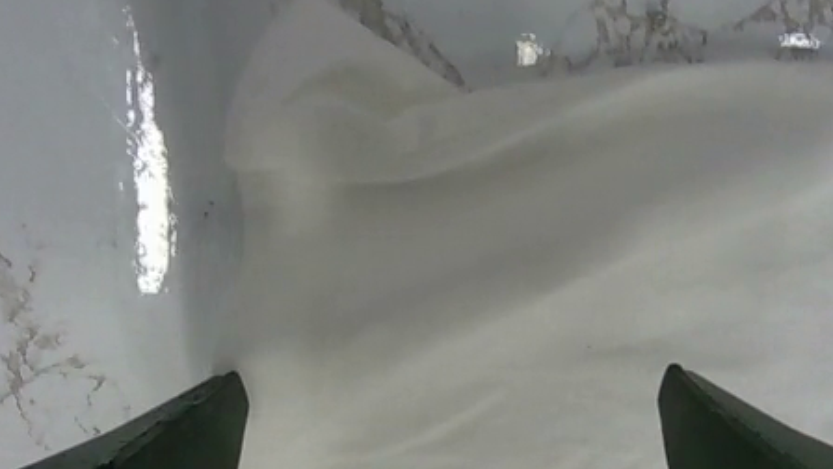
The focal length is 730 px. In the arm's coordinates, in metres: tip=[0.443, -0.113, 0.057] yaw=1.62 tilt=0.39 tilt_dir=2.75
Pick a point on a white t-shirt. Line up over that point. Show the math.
White t-shirt: at (480, 270)
Going straight down, the gripper lands at: (421, 290)
Offset right in the picture ≈ 0.015 m
Offset up in the picture ≈ 0.004 m
Picture right, in the arm's axes = (cos(yaw), sin(yaw)) = (cos(1.62), sin(1.62)) = (-0.049, 0.999)
Picture up, in the arm's axes = (-sin(yaw), cos(yaw)) = (-0.999, -0.049)
Move = offset right × picture right + offset up × picture up = 0.015 × (-0.049, 0.999) + 0.004 × (-0.999, -0.049) = (-0.005, 0.015) m
New position = tip + move = (0.443, -0.113) + (-0.005, 0.015) = (0.438, -0.098) m
Distance to move = √((-0.005)² + 0.015²) = 0.016 m
Lined up before the move (within 0.02 m)? 0.016 < 0.02, so yes
